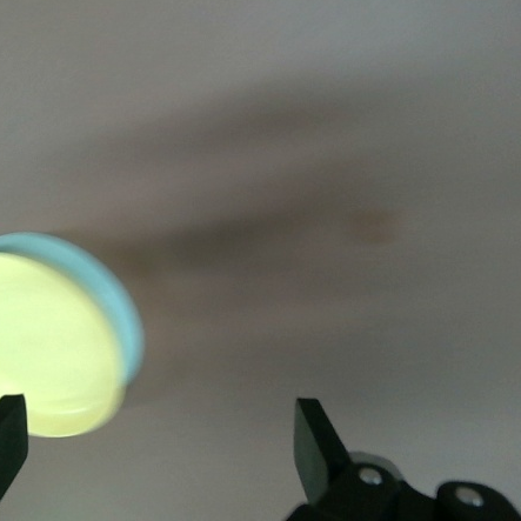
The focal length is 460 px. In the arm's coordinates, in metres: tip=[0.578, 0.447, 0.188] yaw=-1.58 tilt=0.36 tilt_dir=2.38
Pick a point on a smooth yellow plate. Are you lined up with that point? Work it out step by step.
Smooth yellow plate: pixel (7, 326)
Going straight down, the gripper lands at: (240, 229)
Gap right in the picture ≈ -0.197 m
Gap up in the picture ≈ -0.095 m
Picture right, in the arm's axes = (cos(yaw), sin(yaw)) = (cos(-1.58), sin(-1.58)) = (-0.009, -1.000)
Picture up, in the arm's axes = (-sin(yaw), cos(yaw)) = (1.000, -0.009)
Move = gap right × picture right + gap up × picture up = -0.197 × (-0.009, -1.000) + (-0.095) × (1.000, -0.009) = (-0.093, 0.198) m
New position = tip + move = (0.578, 0.447) + (-0.093, 0.198) = (0.485, 0.645) m
Length of the move = √((-0.093)² + 0.198²) = 0.219 m
Lined up (within 0.02 m)? 0.219 ≥ 0.02, so no
